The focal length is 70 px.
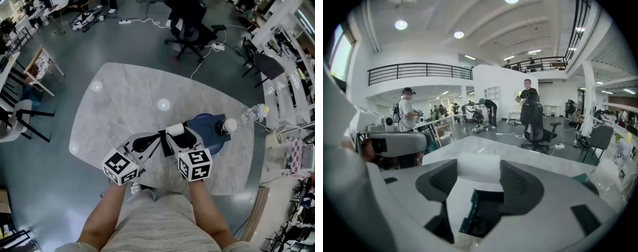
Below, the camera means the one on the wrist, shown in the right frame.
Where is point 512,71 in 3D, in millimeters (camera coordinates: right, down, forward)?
(1599, -2557, 3012)

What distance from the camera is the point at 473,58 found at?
178.33 inches

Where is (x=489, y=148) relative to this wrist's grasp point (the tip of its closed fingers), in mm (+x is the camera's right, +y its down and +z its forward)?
(79, 119, 407)

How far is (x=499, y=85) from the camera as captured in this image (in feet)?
11.928

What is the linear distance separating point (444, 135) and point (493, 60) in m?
7.557

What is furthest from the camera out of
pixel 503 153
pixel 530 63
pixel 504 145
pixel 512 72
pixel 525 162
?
pixel 530 63

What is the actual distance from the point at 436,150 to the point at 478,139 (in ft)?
1.209

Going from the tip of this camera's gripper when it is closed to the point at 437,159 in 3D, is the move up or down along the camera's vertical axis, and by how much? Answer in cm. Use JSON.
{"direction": "down", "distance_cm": 18.1}

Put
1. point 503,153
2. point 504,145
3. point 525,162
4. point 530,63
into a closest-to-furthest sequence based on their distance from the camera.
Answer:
point 525,162 → point 503,153 → point 504,145 → point 530,63

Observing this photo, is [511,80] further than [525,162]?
Yes

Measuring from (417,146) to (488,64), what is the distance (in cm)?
785.8

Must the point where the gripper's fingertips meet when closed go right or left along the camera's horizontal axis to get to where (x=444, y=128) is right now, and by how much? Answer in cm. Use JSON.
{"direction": "left", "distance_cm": 74.6}

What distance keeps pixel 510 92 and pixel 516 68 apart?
2.705 metres

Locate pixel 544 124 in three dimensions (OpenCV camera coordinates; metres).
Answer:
(2.958, -0.004, 2.789)

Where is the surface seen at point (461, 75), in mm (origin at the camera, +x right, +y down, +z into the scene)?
(-1246, -3251, 4283)

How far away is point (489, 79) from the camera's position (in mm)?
3930

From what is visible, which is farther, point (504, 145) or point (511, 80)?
point (511, 80)

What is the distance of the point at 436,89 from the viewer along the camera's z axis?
4.044m

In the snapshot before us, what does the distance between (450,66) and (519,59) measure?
591.3cm

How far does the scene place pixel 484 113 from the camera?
4.428m

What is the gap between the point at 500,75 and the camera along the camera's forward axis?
3443mm

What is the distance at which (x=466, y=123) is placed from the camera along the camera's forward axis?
426.9 centimetres

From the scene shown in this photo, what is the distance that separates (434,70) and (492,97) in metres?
3.550

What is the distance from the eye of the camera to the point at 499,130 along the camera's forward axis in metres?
2.749

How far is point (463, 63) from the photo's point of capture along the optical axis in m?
4.507

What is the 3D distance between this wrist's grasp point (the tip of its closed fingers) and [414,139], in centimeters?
9.1

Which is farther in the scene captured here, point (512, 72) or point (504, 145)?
point (512, 72)
